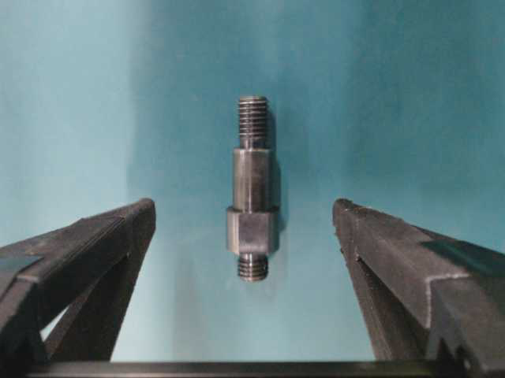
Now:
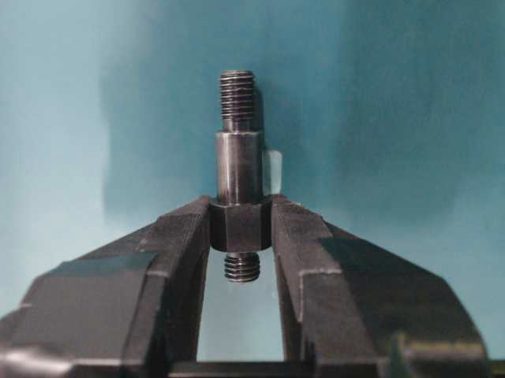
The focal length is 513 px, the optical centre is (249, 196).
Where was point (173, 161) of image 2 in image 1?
[177, 168]
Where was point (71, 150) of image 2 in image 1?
[83, 162]
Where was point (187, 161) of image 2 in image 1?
[189, 168]
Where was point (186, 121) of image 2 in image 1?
[187, 132]
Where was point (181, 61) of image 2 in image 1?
[182, 77]
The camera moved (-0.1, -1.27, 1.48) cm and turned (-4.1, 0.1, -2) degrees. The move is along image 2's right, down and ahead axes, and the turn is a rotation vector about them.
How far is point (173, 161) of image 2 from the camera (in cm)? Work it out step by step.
In image 1: (177, 168)
Lens distortion: small
With the camera's turn undone = (177, 168) rotated by (4.1, -0.1, 2) degrees = (177, 128)
Parallax in y = 128 - 161 = -33 px
Pixels from centre = 128 - 196 = -68 px
Depth = (focal length * move down - pixels from centre * move ahead) / parallax = (513 * (-1.27) - (-68) * 1.48) / (-33) = (-651.51 - (-100.64)) / (-33) = -550.87 / (-33) = 16.7 cm
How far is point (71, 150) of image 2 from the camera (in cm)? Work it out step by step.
In image 1: (83, 162)
Lens distortion: small
With the camera's turn undone = (83, 162) rotated by (4.1, -0.1, 2) degrees = (83, 119)
Parallax in y = 119 - 150 = -31 px
Pixels from centre = 119 - 196 = -77 px
Depth = (focal length * move down - pixels from centre * move ahead) / parallax = (513 * (-1.27) - (-77) * 1.48) / (-31) = (-651.51 - (-113.96)) / (-31) = -537.55 / (-31) = 17.3 cm
